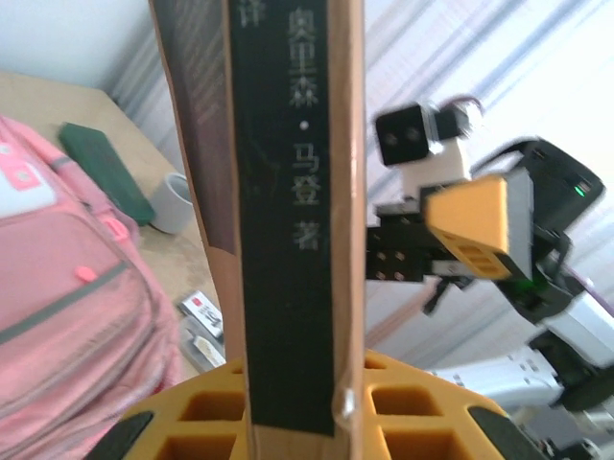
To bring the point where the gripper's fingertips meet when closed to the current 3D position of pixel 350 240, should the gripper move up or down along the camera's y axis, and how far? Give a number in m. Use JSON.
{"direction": "up", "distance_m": 0.033}

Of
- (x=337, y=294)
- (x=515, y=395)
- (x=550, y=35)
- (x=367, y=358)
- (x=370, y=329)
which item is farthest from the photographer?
(x=370, y=329)

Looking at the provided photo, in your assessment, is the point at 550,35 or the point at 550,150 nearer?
the point at 550,150

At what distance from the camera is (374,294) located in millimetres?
804

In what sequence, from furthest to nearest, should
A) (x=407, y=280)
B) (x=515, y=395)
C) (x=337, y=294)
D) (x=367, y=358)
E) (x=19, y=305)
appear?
(x=515, y=395) → (x=19, y=305) → (x=407, y=280) → (x=367, y=358) → (x=337, y=294)

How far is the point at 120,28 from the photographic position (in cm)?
76.9

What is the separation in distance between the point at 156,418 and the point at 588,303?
1.432 ft

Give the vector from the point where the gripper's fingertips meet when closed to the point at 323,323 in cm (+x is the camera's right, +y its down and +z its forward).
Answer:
(0.1, -2.2, -4.1)

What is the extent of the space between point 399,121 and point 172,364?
0.324m

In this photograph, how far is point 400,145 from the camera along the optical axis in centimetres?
24.6

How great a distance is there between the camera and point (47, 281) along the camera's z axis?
1.139ft

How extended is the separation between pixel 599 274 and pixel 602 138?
24.7cm

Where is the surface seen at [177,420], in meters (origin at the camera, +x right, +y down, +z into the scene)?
(-0.021, 0.031, 0.061)

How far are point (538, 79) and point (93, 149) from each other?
29.59 inches

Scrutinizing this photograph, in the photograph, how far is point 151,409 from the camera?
0.064 m

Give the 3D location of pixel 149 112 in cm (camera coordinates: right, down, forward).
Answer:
(-34.6, -26.4, 83.9)

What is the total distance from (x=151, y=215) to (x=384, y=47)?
0.503 m

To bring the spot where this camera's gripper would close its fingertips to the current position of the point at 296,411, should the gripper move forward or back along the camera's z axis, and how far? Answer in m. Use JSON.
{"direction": "back", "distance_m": 0.040}

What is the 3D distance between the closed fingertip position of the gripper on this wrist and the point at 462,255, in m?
0.105

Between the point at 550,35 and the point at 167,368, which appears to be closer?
the point at 167,368

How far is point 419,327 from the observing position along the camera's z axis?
80.1 cm

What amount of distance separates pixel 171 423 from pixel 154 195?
584mm

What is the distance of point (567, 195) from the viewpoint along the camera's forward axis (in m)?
0.249

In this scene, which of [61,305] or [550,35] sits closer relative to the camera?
[61,305]

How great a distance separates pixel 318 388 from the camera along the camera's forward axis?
52 mm

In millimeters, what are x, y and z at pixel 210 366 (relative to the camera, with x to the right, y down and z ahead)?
(-115, 170, 466)

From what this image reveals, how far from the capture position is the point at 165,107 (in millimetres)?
829
